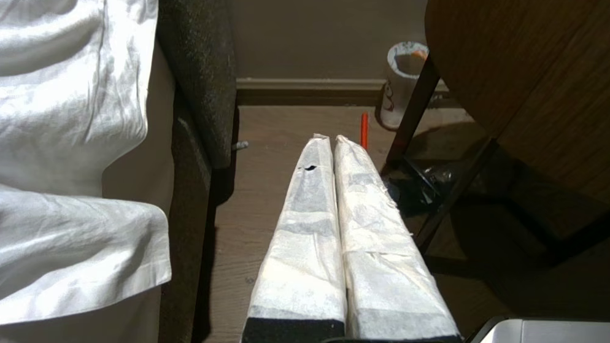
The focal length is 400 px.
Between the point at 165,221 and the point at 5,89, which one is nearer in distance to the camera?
the point at 5,89

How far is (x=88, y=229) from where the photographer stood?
210 mm

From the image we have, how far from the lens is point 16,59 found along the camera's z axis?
209 millimetres

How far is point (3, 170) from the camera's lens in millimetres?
192

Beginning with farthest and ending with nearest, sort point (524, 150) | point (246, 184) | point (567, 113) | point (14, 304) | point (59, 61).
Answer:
1. point (246, 184)
2. point (524, 150)
3. point (567, 113)
4. point (59, 61)
5. point (14, 304)

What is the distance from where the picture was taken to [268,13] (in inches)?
28.94

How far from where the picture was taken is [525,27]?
0.289m

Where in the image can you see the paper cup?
(403,83)

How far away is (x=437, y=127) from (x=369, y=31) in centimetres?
28.5

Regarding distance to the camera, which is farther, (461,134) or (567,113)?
(461,134)

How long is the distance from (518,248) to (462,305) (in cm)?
16.6

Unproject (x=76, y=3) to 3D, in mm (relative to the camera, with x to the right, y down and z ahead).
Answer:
(-154, -113, 259)

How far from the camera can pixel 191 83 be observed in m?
0.505

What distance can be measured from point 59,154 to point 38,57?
0.057 metres

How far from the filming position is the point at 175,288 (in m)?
0.490

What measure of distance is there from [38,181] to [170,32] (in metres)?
0.261

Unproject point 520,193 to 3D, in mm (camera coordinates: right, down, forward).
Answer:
(447, 46, 831)

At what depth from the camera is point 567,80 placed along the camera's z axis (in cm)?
28.2
